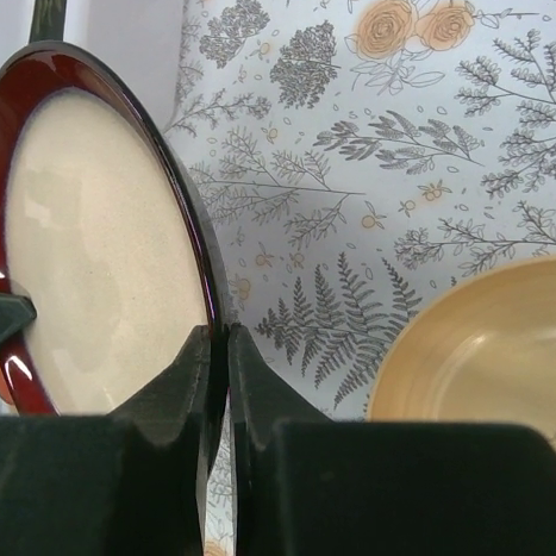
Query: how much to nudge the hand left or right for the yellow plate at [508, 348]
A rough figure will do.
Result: 15 centimeters to the right.
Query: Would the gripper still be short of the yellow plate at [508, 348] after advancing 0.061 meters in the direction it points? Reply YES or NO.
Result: NO.
